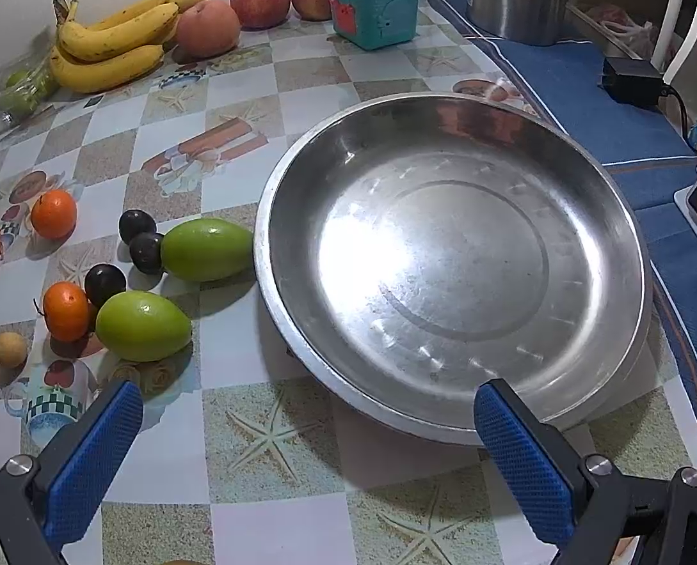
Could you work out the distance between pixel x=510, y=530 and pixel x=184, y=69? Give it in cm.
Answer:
approximately 48.2cm
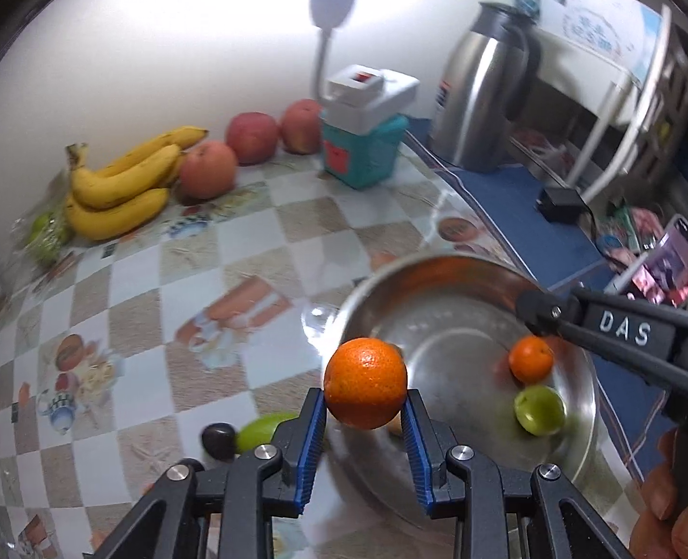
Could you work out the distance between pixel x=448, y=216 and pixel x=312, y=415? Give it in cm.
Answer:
approximately 29.2cm
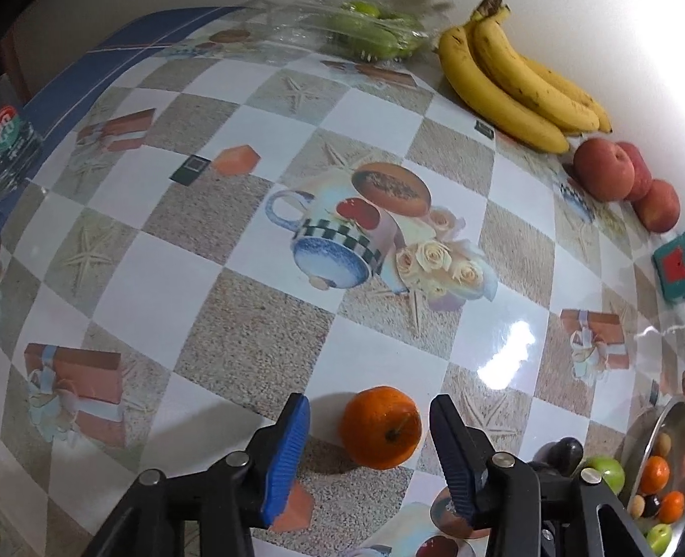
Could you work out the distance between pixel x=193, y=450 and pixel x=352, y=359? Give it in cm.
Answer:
approximately 9.4cm
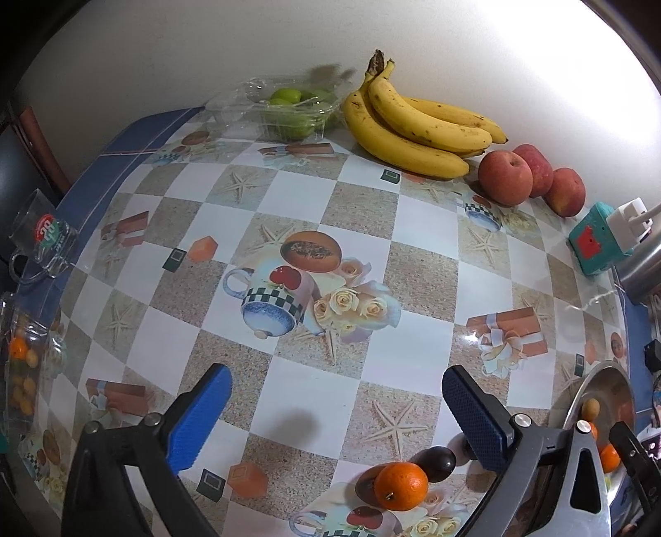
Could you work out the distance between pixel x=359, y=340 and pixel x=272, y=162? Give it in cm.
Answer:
approximately 22.1cm
